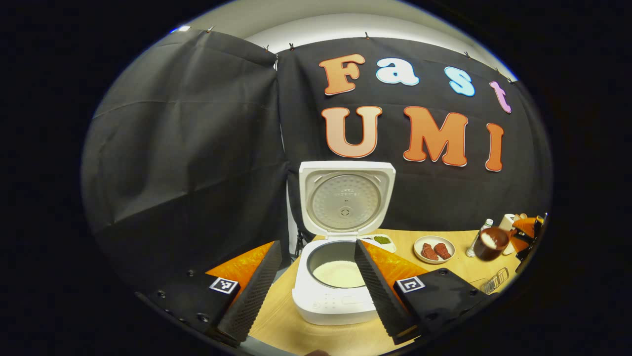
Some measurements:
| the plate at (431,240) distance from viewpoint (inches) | 20.7 |
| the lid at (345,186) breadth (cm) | 23.2 |
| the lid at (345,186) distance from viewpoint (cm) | 37.6 |
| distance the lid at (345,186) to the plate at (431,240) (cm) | 55.5 |
